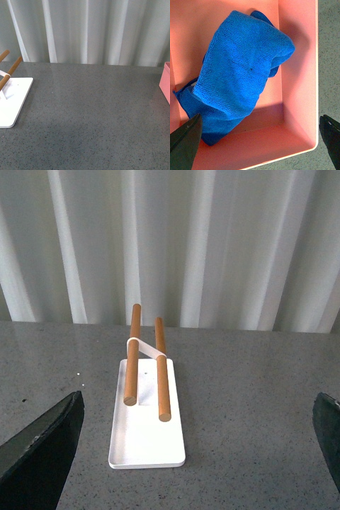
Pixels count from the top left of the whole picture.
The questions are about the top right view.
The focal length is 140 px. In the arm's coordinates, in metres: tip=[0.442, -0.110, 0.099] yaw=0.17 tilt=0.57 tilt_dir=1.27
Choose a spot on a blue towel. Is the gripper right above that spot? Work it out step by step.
Blue towel: at (239, 77)
Spot straight below the gripper: (230, 99)
Gap right in the picture: about 0.013 m
Gap up in the picture: about 0.033 m
Picture right, in the arm's axes = (cos(yaw), sin(yaw)) = (cos(0.17), sin(0.17)) = (0.986, 0.169)
Picture up, in the arm's axes = (-sin(yaw), cos(yaw)) = (-0.169, 0.986)
Move = gap right * picture right + gap up * picture up = 0.013 * (0.986, 0.169) + 0.033 * (-0.169, 0.986) = (0.007, 0.035) m
Target = tip + move = (0.442, -0.110) + (0.007, 0.035) = (0.449, -0.075) m
Length of the move = sqrt(0.007^2 + 0.035^2) = 0.036 m
Lined up (within 0.02 m)? 0.036 >= 0.02, so no
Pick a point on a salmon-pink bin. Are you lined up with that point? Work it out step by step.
Salmon-pink bin: at (300, 77)
Spot straight below the gripper: (230, 99)
Gap right in the picture: about 0.131 m
Gap up in the picture: about 0.037 m
Picture right, in the arm's axes = (cos(yaw), sin(yaw)) = (cos(0.17), sin(0.17)) = (0.986, 0.169)
Picture up, in the arm's axes = (-sin(yaw), cos(yaw)) = (-0.169, 0.986)
Move = gap right * picture right + gap up * picture up = 0.131 * (0.986, 0.169) + 0.037 * (-0.169, 0.986) = (0.123, 0.059) m
Target = tip + move = (0.442, -0.110) + (0.123, 0.059) = (0.565, -0.051) m
Length of the move = sqrt(0.123^2 + 0.059^2) = 0.136 m
Lined up (within 0.02 m)? 0.136 >= 0.02, so no
